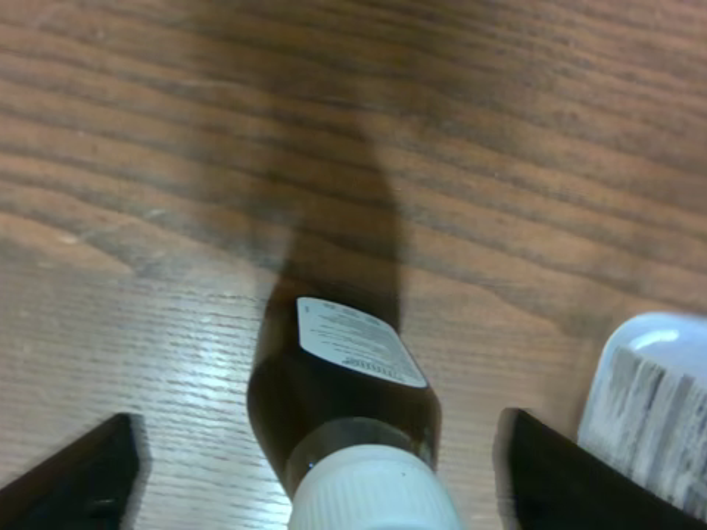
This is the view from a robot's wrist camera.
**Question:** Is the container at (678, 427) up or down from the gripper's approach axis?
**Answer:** down

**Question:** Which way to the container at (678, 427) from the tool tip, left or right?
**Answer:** right

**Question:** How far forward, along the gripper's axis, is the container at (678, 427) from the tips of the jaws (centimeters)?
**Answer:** 3.5 cm

